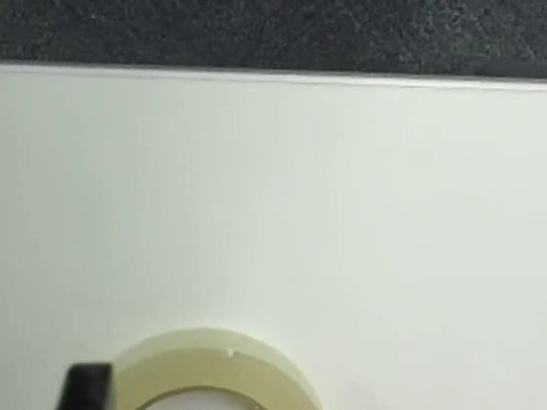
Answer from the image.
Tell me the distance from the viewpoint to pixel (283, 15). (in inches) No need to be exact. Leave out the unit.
46
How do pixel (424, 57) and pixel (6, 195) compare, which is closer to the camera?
pixel (6, 195)
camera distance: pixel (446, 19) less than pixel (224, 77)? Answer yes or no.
No.
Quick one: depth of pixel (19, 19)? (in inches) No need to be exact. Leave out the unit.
45
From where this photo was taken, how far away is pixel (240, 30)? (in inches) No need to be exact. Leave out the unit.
46
